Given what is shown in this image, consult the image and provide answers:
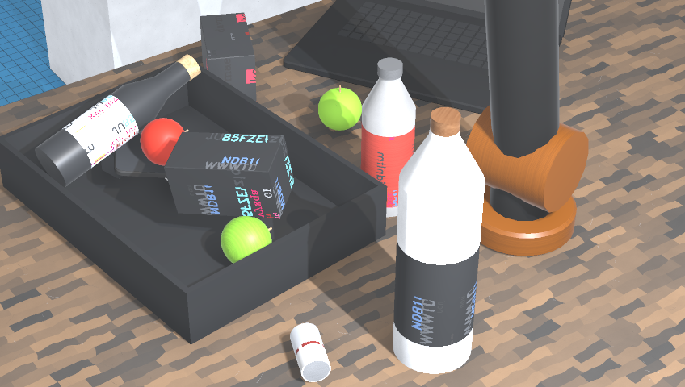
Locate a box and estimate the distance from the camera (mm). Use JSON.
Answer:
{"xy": [229, 51], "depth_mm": 1960}

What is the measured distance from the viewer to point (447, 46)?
210.1 cm

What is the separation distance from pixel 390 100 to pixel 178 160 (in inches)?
10.31

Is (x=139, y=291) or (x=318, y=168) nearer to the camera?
(x=139, y=291)

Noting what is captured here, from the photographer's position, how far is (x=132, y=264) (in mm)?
1630

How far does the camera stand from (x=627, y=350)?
159.6 centimetres

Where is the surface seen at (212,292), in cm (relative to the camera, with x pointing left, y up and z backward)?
(14.4, -11.0, -158.3)

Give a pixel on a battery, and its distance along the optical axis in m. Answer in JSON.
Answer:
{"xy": [310, 352], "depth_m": 1.543}

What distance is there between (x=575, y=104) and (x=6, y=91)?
69.78 inches

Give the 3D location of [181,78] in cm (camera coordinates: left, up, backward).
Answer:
(20.5, 14.7, -181.7)

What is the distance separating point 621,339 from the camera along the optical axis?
161.0cm

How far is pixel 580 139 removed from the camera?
1.69 m

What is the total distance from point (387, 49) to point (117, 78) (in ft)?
1.29

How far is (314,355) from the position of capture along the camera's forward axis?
1539 mm

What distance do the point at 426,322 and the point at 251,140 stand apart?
322 millimetres

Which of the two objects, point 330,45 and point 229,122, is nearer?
point 229,122

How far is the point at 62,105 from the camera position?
6.533 ft

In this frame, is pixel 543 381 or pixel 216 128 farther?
pixel 216 128

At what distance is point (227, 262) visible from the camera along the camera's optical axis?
1.71 meters
